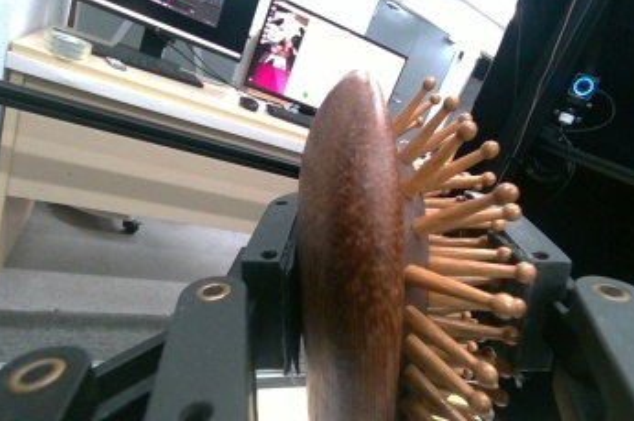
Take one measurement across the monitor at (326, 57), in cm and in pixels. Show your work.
True span ≈ 37.1 cm
Edge pixels: (301, 110), (341, 26)
Span in the image = √((341 - 301)² + (110 - 26)²) = 93 px
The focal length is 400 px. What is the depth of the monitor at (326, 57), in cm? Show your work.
Depth = focal length × true span / span in the image = 400 × 37.1 / 93 = 159.6 cm
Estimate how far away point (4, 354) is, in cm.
103.6
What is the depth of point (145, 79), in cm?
118.0
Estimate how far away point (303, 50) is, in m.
1.578
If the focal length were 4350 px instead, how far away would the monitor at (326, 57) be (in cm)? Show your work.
Depth = focal length × true span / span in the image = 4350 × 37.1 / 93 = 1735.3 cm
